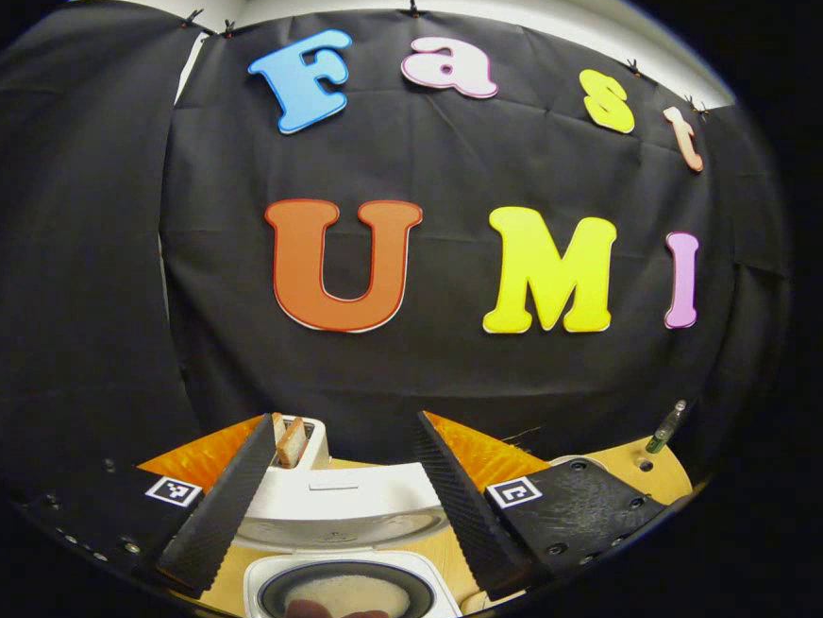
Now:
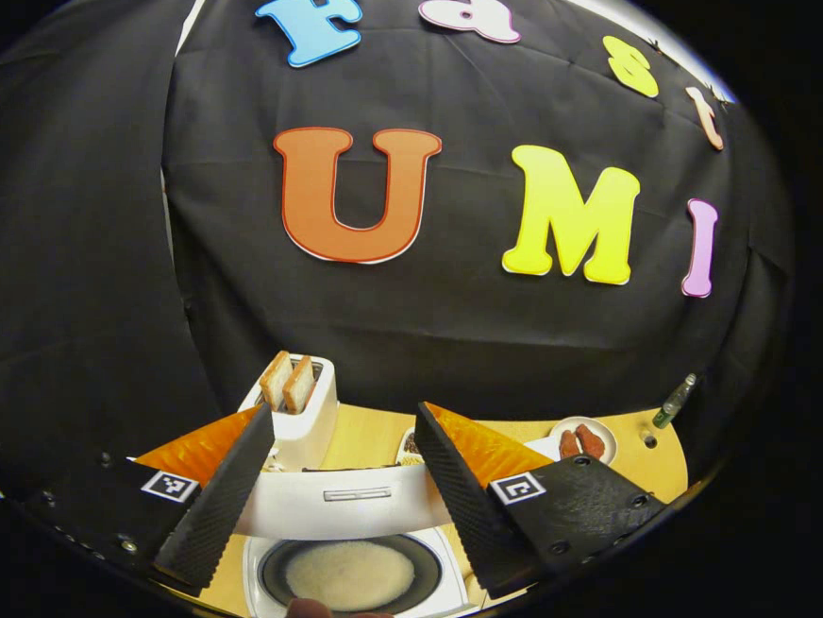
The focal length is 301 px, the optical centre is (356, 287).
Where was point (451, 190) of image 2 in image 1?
[433, 258]
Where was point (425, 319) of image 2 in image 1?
[412, 381]
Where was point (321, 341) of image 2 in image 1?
[312, 404]
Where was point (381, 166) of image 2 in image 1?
[366, 238]
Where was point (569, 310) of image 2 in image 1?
[552, 360]
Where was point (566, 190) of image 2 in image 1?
[543, 248]
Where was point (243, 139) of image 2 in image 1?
[236, 206]
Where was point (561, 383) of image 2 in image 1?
[549, 429]
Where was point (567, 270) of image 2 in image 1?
[547, 325]
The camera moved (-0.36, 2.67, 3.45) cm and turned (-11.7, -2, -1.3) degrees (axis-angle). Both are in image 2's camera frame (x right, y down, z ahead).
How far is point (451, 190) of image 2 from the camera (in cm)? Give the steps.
In image 1: (433, 258)
Lens distortion: too large to triangulate
Depth by eye ≈ 50.0 cm
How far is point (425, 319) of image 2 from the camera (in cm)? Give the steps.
In image 1: (412, 381)
Lens distortion: too large to triangulate
Depth by eye ≈ 57.7 cm
